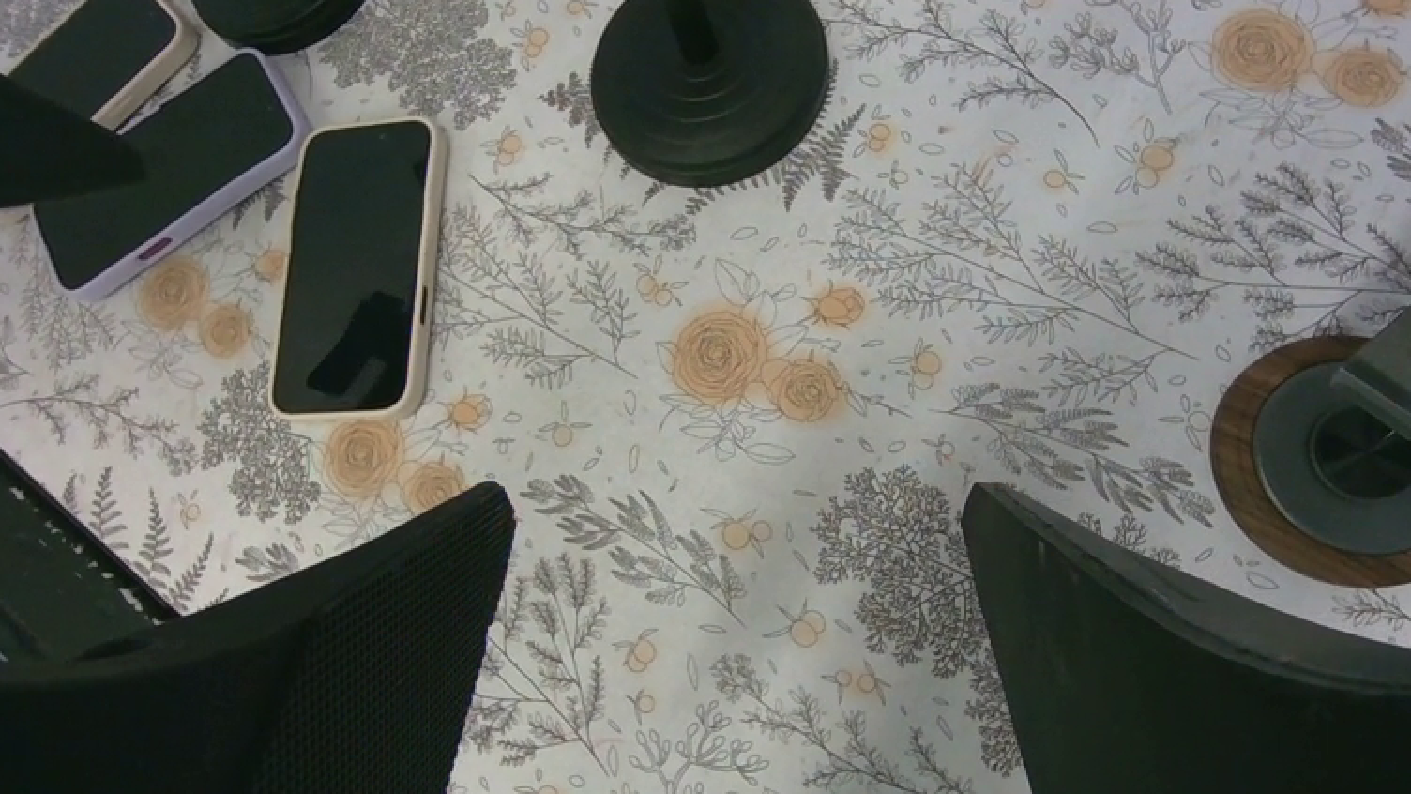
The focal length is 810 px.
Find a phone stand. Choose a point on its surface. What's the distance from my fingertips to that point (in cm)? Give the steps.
Where the fingertips would meet: at (738, 503), depth ~ 14.9 cm
Phone stand: at (710, 64), depth ~ 36.4 cm
Forward = object depth - fingertip depth = 36.4 - 14.9 = 21.5 cm
Right of the fingertips ~ -1.4 cm
Down from the fingertips ~ -17.0 cm
Straight-line distance = sqrt(forward**2 + right**2 + down**2) = sqrt(21.5**2 + (-1.4)**2 + (-17.0)**2) = 27.4 cm
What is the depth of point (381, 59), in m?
0.422
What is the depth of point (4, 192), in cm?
22.7
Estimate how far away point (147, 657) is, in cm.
7.1
